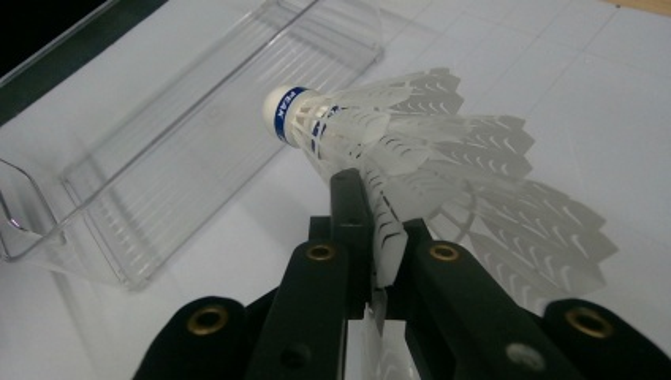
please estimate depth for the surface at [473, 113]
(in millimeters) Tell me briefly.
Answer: Roughly 225 millimetres from the viewpoint.
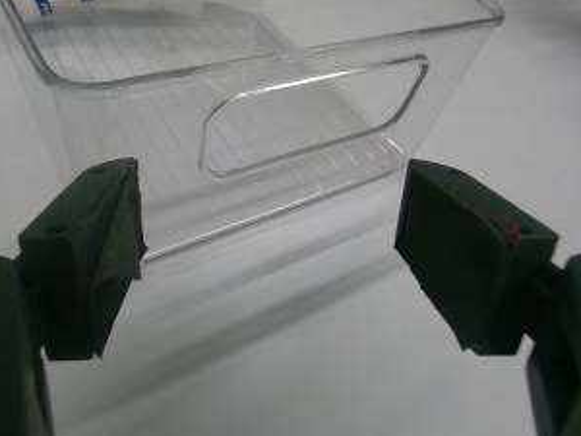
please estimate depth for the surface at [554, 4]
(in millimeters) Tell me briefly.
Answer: Roughly 429 millimetres from the viewpoint.
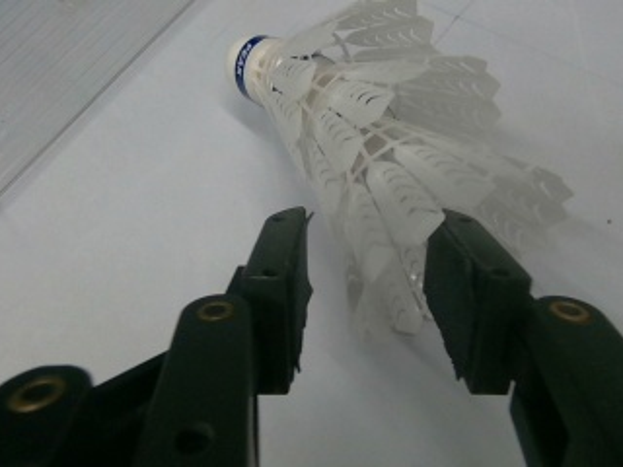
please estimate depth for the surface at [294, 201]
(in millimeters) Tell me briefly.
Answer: Roughly 161 millimetres from the viewpoint.
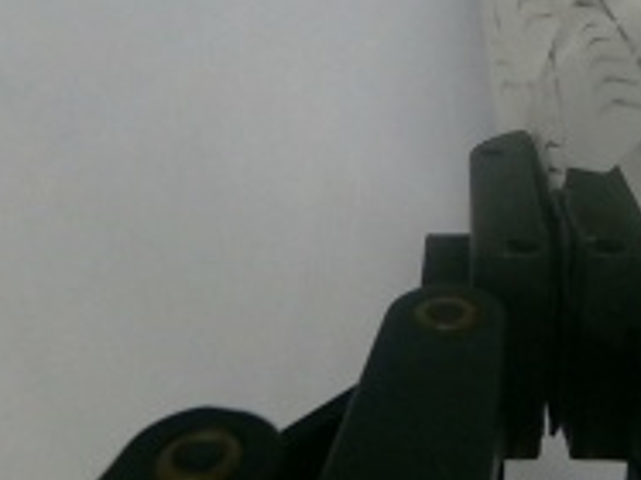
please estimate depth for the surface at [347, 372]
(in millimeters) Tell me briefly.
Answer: Roughly 145 millimetres from the viewpoint.
